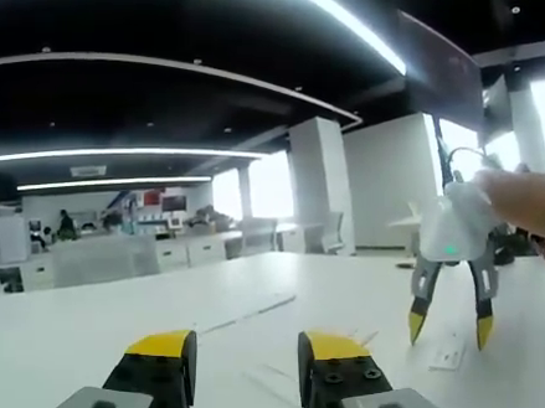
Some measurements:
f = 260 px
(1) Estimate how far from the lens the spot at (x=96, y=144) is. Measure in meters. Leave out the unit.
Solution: 3.731
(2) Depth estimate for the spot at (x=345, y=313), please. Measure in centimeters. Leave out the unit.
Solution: 44.0
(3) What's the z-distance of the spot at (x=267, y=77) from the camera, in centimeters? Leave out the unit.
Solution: 308.8
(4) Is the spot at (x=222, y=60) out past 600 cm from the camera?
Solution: no
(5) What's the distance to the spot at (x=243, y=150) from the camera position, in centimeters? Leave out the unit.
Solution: 515.2
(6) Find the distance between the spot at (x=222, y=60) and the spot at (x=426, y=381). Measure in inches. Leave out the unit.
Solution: 120.9
